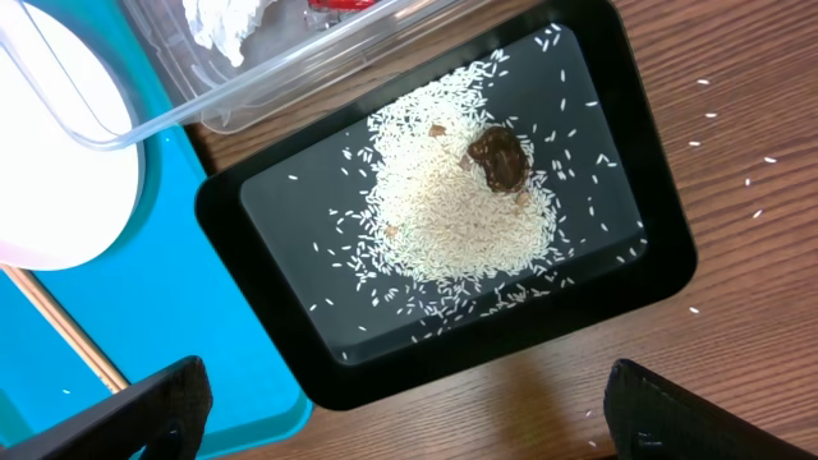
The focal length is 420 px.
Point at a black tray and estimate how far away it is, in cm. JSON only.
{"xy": [262, 215], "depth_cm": 30.0}
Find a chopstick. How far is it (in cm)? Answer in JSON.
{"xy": [23, 280], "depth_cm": 33.0}
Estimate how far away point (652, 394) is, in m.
0.08
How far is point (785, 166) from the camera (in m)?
0.26
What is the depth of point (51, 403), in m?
0.37
